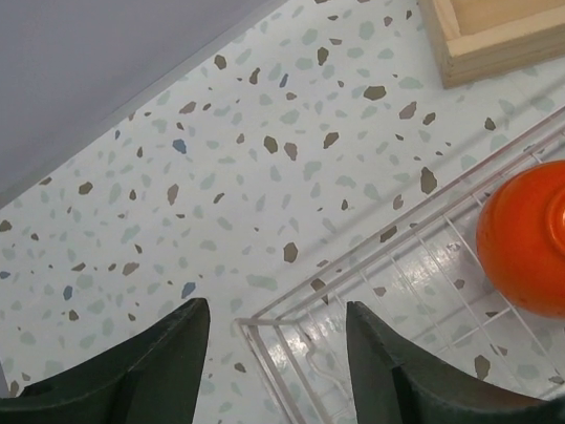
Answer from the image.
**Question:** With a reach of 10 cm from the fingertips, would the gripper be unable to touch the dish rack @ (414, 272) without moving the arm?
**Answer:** Yep

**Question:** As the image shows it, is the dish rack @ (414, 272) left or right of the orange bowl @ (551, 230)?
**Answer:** left

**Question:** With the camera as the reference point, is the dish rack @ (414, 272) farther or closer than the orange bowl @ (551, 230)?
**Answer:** farther

